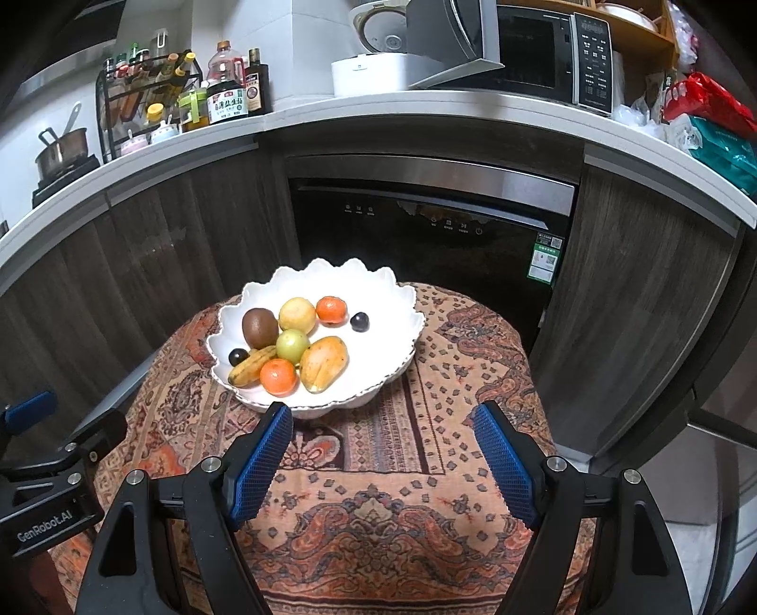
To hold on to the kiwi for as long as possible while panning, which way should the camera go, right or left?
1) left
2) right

1) left

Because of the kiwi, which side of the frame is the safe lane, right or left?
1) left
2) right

2) right

